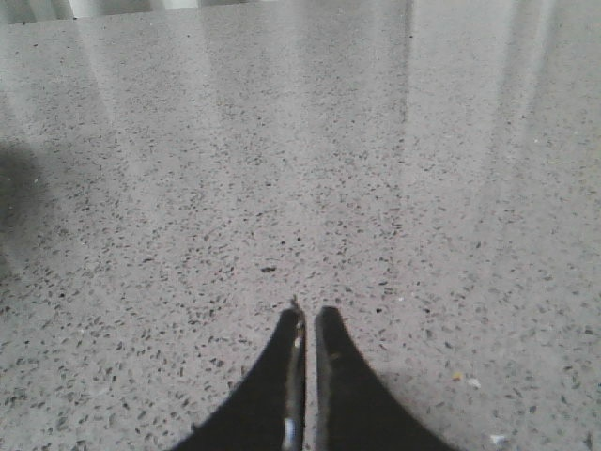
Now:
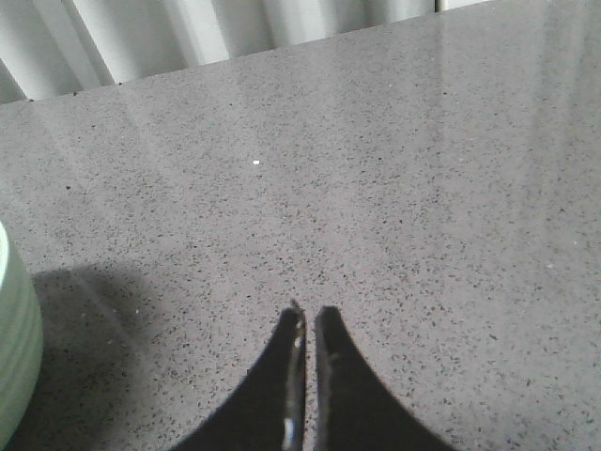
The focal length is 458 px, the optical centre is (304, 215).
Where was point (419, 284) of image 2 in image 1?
[364, 167]
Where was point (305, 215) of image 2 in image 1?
[249, 114]
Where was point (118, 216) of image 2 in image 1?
[39, 108]
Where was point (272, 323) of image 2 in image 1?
[193, 193]
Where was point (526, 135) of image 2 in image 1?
[488, 66]
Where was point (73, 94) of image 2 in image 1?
[22, 24]
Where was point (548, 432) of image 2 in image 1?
[495, 285]
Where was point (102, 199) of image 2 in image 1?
[26, 95]
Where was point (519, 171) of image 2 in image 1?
[480, 89]
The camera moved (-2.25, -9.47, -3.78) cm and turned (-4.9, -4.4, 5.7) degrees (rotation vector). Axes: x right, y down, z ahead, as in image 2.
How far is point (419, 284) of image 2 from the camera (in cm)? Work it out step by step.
In image 1: (364, 167)
Lens distortion: small
Corrected for the turn = (364, 167) rotated by (4.9, 4.4, -5.7) degrees = (394, 118)
Parallax in y = 118 − 284 = -166 px
Pixels from centre = 118 − 215 = -97 px
Depth = (focal length × move down − pixels from centre × move ahead) ÷ parallax = (458 × (-9.47) − (-97) × (-3.78)) ÷ (-166) = (-4337.26 − 366.66) ÷ (-166) = -4703.92 ÷ (-166) = 28.3 cm
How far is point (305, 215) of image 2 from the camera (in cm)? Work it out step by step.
In image 1: (249, 114)
Lens distortion: small
Corrected for the turn = (249, 114) rotated by (4.9, 4.4, -5.7) degrees = (272, 77)
Parallax in y = 77 − 215 = -138 px
Pixels from centre = 77 − 215 = -138 px
Depth = (focal length × move down − pixels from centre × move ahead) ÷ parallax = (458 × (-9.47) − (-138) × (-3.78)) ÷ (-138) = (-4337.26 − 521.64) ÷ (-138) = -4858.9 ÷ (-138) = 35.2 cm
